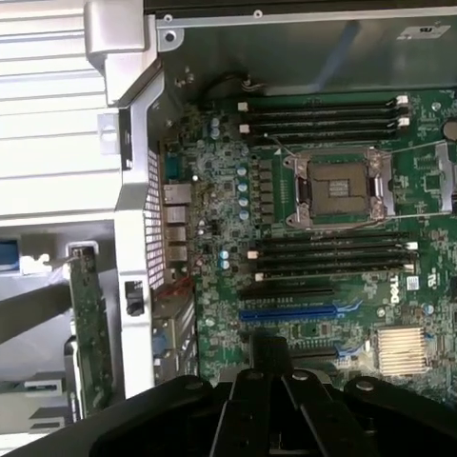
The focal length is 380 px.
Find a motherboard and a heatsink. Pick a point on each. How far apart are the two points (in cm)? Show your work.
Motherboard: at (431, 238), depth ≈ 35.6 cm
Heatsink: at (404, 350), depth ≈ 35.2 cm
Difference across the image ≈ 11.0 cm
Depth difference = 35.6 − 35.2 = 0.4 cm
Distance = √(difference across the image² + depth difference²) = √(11.0² + 0.4²) = 11.0 cm
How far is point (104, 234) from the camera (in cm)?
36.8
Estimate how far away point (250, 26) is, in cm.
21.2
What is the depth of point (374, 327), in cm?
35.8
